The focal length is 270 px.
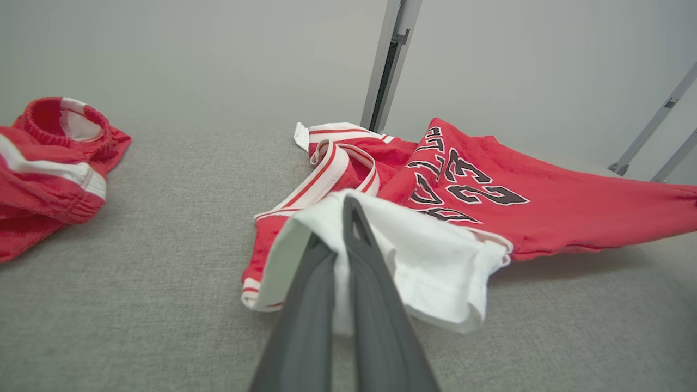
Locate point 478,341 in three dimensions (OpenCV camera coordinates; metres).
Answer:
(0.085, 0.098, 0.168)

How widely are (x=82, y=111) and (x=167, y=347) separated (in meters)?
0.27

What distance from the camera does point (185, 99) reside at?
618 mm

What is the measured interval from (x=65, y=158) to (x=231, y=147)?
15.5cm

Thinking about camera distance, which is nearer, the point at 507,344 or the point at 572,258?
the point at 507,344

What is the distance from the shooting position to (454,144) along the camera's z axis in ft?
1.25

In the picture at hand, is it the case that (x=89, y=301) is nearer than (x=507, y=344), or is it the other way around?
(x=89, y=301)

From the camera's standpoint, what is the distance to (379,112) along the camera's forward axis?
0.76m

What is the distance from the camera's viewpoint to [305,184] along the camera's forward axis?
237mm

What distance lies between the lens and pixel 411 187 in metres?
0.25

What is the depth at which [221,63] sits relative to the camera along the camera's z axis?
586 millimetres

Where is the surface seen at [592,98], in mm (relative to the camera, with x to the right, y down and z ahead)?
(775, -286, 798)

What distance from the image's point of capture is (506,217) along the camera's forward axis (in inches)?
10.50

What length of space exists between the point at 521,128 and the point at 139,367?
3.303 ft

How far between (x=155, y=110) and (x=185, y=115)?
0.219 ft

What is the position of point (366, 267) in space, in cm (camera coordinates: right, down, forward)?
(0.5, 2.0, 7.0)

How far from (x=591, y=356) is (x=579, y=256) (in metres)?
0.11

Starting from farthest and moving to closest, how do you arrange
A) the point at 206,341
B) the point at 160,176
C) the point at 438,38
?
the point at 438,38 → the point at 160,176 → the point at 206,341

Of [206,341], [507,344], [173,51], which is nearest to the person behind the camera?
[206,341]

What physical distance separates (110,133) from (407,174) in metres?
0.29

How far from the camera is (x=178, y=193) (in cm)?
22.7

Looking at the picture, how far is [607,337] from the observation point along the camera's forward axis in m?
0.18

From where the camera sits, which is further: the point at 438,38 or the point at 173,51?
the point at 438,38
